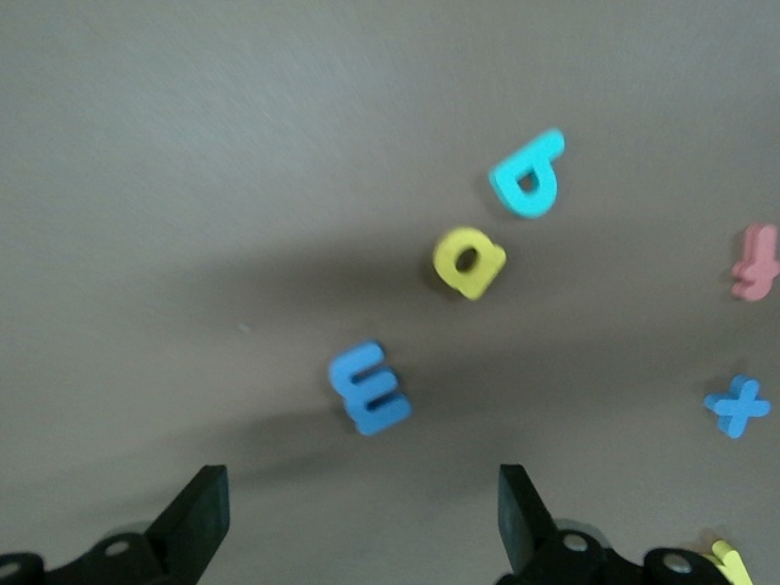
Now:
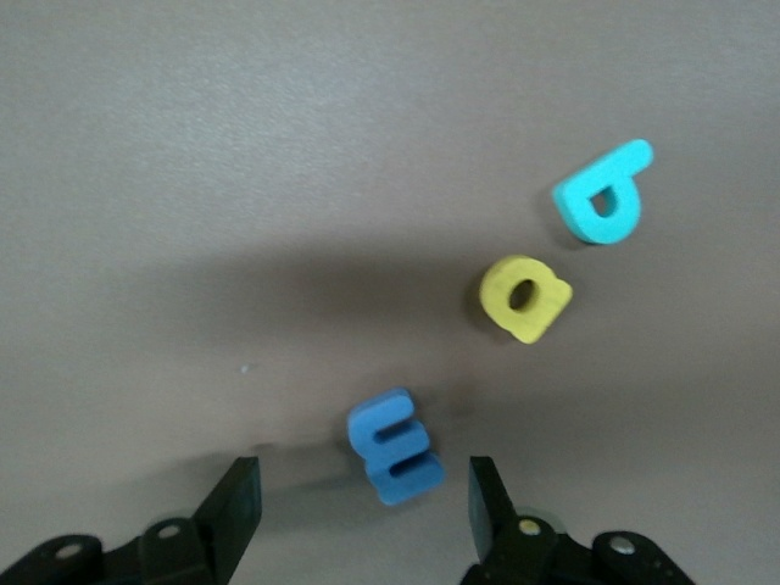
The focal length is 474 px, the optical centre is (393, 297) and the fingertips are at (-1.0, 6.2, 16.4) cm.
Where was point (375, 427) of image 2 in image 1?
[351, 371]
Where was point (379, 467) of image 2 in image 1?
[356, 403]
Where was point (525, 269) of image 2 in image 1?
[467, 238]
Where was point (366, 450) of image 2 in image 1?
[344, 390]
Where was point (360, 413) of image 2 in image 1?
[338, 361]
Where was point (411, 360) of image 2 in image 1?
[379, 315]
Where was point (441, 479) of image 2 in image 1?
[408, 412]
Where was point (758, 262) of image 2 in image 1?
[656, 228]
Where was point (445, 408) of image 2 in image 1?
[409, 355]
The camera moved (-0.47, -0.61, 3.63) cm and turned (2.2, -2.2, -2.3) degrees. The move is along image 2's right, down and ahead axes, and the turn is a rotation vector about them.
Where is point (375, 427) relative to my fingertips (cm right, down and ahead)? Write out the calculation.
Same point in image 1: (351, 371)
Lens distortion: small
With the camera's turn undone = (351, 371) rotated by (-2.2, 2.2, 2.3) degrees = (366, 388)
Disparity in y = 388 - 427 = -39 px
Pixels from centre = 388 - 297 = 91 px
Depth = (focal length * move down - pixels from centre * move ahead) / disparity = (474 * (-0.61) - 91 * 3.63) / (-39) = (-289.14 - 330.33) / (-39) = -619.47 / (-39) = 15.9 cm
Right of the camera = (x - centre x) * depth / focal length = (375 - 393) * 15.9 / 474 = -0.6 cm
Down from the camera = (y - centre y) * depth / focal length = (427 - 297) * 15.9 / 474 = 4.4 cm
From the fingertips = (right, down, depth) - fingertips = (-0.6, 4.4, 15.9) - (-1.0, 6.2, 16.4) = (0.4, -1.8, -0.5) cm
Would closing now pinch that exact spot? no
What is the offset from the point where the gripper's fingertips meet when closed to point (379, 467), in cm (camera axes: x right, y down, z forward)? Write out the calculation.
Same point in image 1: (356, 403)
Lens distortion: small
With the camera's turn undone = (356, 403) rotated by (-2.2, 2.2, 2.3) degrees = (369, 421)
Disparity in y = 421 - 467 = -46 px
Pixels from centre = 421 - 297 = 124 px
Depth = (focal length * move down - pixels from centre * move ahead) / disparity = (474 * (-0.61) - 124 * 3.63) / (-46) = (-289.14 - 450.12) / (-46) = -739.26 / (-46) = 16.1 cm
Right of the camera = (x - centre x) * depth / focal length = (379 - 393) * 16.1 / 474 = -0.5 cm
Down from the camera = (y - centre y) * depth / focal length = (467 - 297) * 16.1 / 474 = 5.8 cm
From the fingertips = (right, down, depth) - fingertips = (-0.5, 5.8, 16.1) - (-1.0, 6.2, 16.4) = (0.5, -0.4, -0.3) cm
Would closing now pinch that exact spot? yes
